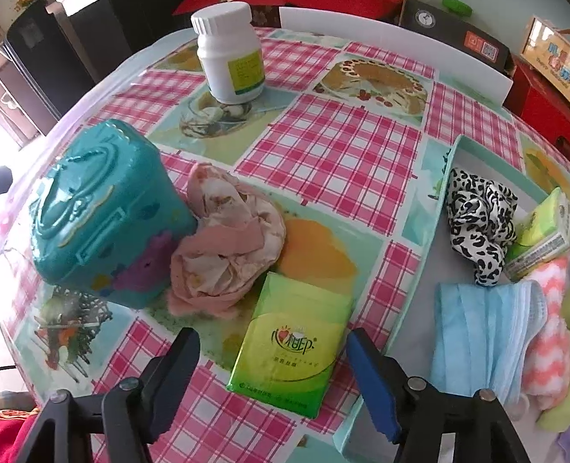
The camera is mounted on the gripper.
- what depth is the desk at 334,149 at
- 19.1 cm.
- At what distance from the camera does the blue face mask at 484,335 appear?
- 9.4 cm.
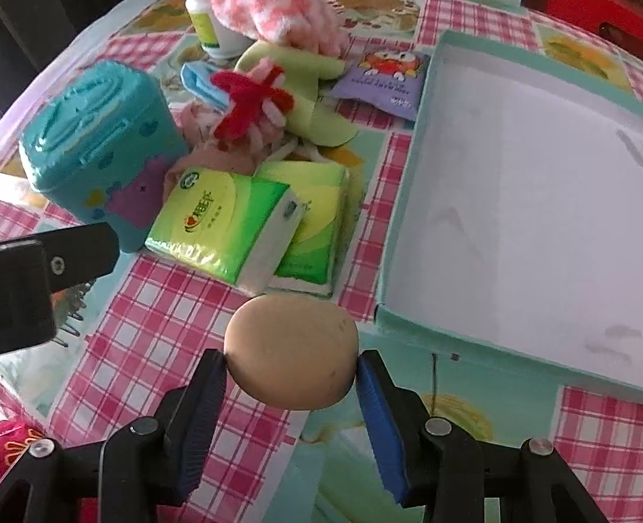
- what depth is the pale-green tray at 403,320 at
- 13.0 cm.
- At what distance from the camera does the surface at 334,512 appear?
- 11.9 cm.
